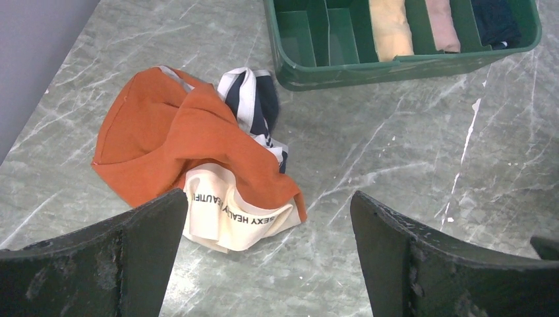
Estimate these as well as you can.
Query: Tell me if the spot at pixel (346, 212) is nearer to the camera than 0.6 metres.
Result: yes
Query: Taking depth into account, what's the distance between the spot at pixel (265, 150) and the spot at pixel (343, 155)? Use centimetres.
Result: 13.2 centimetres
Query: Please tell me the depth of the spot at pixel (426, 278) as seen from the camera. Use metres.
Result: 0.073 metres
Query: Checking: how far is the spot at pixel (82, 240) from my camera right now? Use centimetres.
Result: 7.9 centimetres
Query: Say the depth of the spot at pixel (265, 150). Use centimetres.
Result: 26.6 centimetres
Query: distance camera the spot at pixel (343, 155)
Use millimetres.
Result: 359 millimetres
